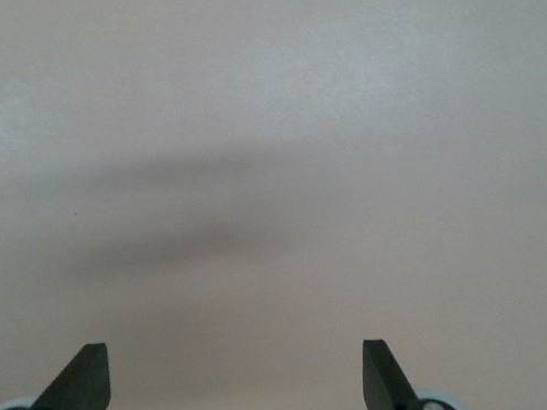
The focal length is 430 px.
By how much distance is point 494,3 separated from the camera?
0.50 meters

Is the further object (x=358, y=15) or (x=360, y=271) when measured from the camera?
(x=360, y=271)

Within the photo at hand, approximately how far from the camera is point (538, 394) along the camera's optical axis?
1.973 feet

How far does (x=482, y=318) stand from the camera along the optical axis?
0.58m

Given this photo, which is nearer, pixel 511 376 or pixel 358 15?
pixel 358 15

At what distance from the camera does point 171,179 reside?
0.54m

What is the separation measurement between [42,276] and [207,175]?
26.3 cm

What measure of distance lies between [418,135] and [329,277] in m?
0.21

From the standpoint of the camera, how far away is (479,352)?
0.59m

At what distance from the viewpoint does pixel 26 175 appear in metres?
0.54

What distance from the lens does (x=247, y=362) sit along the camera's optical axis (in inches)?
23.37

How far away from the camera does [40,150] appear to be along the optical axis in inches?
21.09

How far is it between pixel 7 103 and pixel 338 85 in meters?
0.41

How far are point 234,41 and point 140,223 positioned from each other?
256mm

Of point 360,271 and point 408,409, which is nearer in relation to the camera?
point 408,409

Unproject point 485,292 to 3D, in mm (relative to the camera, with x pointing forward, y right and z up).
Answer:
(571, 278, -115)

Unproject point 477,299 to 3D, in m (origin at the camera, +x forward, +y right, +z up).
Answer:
(0.573, 0.268, -0.124)

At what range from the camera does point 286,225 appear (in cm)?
55.5

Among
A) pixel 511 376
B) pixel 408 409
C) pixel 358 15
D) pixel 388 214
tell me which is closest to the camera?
pixel 408 409

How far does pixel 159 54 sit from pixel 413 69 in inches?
12.08

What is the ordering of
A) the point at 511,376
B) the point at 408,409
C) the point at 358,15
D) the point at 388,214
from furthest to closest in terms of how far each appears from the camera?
1. the point at 511,376
2. the point at 388,214
3. the point at 358,15
4. the point at 408,409

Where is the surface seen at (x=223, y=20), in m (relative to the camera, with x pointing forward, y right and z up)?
(0.504, -0.060, 0.220)

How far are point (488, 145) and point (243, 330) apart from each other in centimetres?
39.4
